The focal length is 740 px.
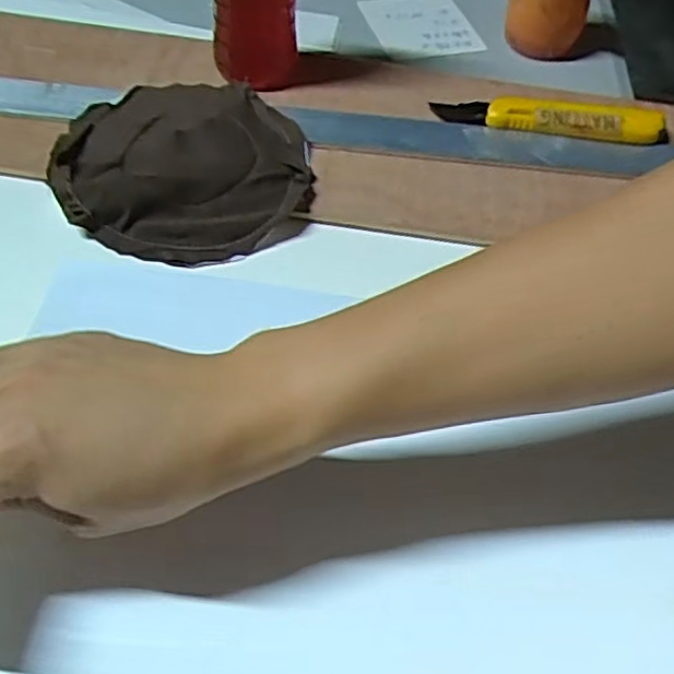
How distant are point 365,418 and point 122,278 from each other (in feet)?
0.712

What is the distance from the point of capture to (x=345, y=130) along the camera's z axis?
0.521 m

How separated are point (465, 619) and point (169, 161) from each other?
0.329 meters

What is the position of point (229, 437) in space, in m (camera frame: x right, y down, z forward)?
(-0.040, 0.037, 0.274)

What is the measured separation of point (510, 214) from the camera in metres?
0.488

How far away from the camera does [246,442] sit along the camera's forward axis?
27.5 cm

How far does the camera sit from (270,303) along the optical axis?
0.440 metres

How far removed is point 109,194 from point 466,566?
0.988 ft

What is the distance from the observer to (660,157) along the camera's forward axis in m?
0.530

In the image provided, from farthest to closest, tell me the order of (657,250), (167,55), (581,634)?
(167,55) → (581,634) → (657,250)

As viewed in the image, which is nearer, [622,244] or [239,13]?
[622,244]

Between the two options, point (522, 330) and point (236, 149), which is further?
point (236, 149)

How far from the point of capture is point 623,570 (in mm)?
346

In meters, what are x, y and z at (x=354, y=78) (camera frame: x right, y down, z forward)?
(0.014, -0.201, 0.577)

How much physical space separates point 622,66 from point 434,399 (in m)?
0.499

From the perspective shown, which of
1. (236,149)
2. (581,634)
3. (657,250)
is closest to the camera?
(657,250)

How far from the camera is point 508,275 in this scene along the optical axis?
27.1 centimetres

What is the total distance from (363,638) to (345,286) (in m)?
0.204

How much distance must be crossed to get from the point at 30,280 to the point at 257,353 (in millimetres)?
277

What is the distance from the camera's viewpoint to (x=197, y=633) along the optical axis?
0.320 meters

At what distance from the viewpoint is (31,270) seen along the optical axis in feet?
1.640

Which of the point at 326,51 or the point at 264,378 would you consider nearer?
the point at 264,378

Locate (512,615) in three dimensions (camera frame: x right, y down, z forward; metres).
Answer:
(0.079, 0.125, 0.333)
